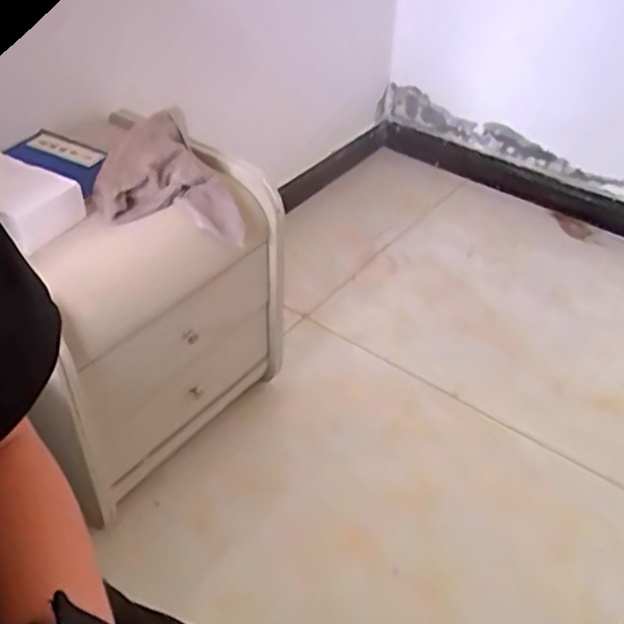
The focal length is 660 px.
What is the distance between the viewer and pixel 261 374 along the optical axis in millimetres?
1259

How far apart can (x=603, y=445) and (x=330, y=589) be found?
57.5 centimetres

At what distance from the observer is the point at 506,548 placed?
112.4cm

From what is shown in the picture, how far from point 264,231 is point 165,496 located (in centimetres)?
49.4

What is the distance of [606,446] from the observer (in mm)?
1201

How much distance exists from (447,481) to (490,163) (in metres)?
1.109

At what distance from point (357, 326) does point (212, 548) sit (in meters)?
0.665

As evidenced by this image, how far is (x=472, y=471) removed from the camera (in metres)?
1.203

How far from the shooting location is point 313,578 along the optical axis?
101.6 centimetres

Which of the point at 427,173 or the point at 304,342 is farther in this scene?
the point at 427,173

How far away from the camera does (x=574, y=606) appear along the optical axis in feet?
3.454

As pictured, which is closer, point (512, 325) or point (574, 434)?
point (574, 434)

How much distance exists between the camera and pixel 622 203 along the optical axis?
179.3cm

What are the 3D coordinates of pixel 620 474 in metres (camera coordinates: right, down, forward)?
(0.555, 0.293, 1.178)

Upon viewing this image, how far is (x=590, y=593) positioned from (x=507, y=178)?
1224 millimetres

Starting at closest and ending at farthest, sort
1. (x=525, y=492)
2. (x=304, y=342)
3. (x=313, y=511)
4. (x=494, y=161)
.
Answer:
(x=313, y=511)
(x=525, y=492)
(x=304, y=342)
(x=494, y=161)

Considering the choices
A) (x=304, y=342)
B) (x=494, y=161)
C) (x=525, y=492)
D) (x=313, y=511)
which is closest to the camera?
(x=313, y=511)

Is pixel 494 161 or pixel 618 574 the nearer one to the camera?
pixel 618 574

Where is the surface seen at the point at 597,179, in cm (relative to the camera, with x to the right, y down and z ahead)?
(80.9, -37.5, 185.7)

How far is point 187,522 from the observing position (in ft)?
3.652

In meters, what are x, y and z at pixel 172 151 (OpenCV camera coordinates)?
(-0.204, -0.235, 0.961)

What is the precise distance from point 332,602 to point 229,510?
227mm

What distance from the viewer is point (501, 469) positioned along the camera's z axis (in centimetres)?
118.7
